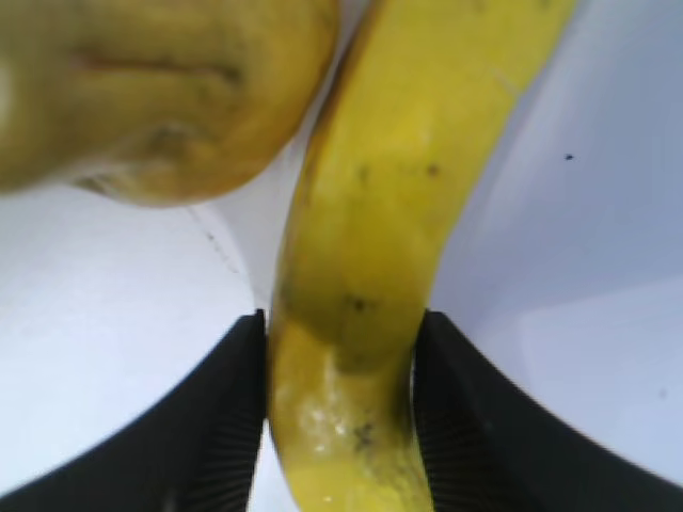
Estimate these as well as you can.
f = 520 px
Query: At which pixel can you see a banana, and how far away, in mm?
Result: [384, 213], 89 mm
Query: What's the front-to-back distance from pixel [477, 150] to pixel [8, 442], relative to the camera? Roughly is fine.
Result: The range offset of pixel [8, 442] beyond pixel [477, 150] is 62 mm.
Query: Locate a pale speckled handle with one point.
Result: No pale speckled handle in view, so I can't say.
